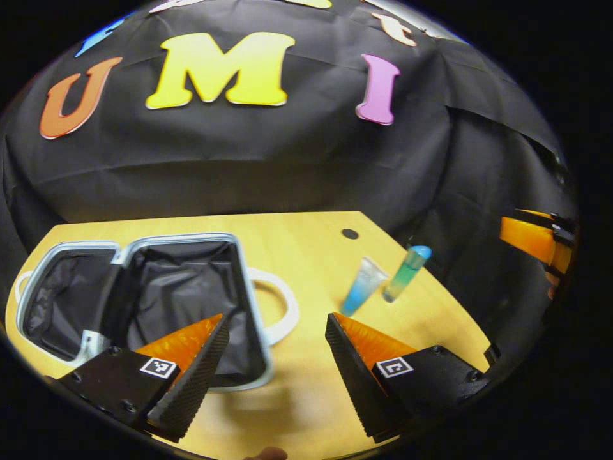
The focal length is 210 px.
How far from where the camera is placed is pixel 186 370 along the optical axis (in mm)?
56

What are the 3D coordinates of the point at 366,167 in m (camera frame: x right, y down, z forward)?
(0.197, -0.226, 0.607)

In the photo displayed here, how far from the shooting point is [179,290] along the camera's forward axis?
28.5 centimetres

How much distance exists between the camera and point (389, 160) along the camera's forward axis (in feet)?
2.00

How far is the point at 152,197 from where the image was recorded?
0.42m

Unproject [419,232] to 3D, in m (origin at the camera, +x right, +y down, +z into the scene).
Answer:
(0.494, 0.009, 0.782)

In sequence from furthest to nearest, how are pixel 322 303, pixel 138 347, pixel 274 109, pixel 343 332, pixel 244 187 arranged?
pixel 244 187, pixel 274 109, pixel 322 303, pixel 138 347, pixel 343 332

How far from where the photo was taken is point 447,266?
679 mm

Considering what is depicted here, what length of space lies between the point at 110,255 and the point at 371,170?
2.441ft

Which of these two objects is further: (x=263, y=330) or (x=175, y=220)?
(x=175, y=220)

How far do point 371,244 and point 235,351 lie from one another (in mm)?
462

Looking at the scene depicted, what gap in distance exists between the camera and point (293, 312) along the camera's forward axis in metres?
0.25

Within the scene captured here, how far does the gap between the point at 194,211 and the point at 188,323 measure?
36.9cm

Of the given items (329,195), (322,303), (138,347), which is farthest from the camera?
(329,195)

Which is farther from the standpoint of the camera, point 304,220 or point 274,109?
point 304,220

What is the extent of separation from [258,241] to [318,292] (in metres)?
0.20

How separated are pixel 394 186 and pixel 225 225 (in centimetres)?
59.2

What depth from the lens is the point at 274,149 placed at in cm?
48.3

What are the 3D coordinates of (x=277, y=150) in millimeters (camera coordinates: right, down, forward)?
(-71, -236, 488)

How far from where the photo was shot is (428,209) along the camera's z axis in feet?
2.40

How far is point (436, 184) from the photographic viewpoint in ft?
2.24

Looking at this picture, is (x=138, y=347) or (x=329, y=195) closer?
(x=138, y=347)

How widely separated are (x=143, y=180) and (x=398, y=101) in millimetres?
812
